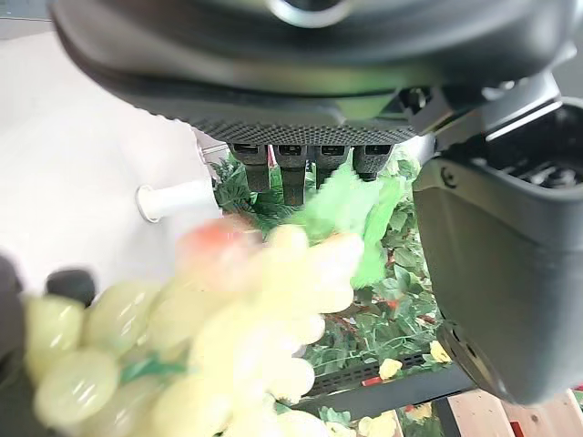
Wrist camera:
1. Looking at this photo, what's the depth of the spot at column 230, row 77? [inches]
about 2 in
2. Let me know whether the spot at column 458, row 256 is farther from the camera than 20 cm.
no
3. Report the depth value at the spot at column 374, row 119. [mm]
about 63 mm
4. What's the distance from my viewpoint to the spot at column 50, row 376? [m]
about 0.11 m
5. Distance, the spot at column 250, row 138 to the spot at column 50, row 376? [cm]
about 13 cm
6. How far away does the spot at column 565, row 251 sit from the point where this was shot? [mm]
about 48 mm
